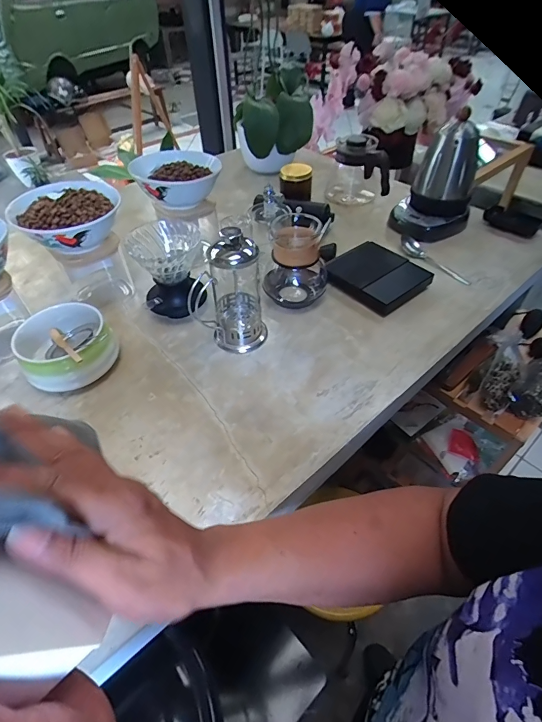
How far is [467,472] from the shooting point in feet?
2.74

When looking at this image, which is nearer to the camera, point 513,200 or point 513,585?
point 513,585

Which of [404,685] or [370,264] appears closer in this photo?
[404,685]

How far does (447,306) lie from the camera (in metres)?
0.65

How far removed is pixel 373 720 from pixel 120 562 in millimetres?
303

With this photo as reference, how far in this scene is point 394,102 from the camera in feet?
3.67

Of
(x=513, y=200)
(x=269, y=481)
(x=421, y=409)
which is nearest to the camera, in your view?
(x=269, y=481)

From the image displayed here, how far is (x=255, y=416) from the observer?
0.51m

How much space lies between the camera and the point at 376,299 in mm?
641

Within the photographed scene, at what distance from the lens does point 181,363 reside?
58.4 cm

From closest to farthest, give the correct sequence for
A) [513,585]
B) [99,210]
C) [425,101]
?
[513,585] < [99,210] < [425,101]

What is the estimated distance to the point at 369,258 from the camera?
72.5 centimetres

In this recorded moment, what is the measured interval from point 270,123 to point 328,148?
347 mm

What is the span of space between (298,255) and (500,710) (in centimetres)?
52.2

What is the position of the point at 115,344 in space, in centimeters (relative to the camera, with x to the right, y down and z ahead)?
(-23.6, -2.4, 59.0)

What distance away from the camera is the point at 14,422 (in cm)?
25.2

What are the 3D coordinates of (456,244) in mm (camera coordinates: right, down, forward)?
(367, -231, 768)

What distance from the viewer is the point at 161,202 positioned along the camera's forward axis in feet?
2.15

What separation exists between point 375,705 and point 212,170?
2.552ft

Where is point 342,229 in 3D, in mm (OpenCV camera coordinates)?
(153, -284, 835)

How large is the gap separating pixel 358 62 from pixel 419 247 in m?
0.77

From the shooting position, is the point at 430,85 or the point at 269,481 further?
the point at 430,85

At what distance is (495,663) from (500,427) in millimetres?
556
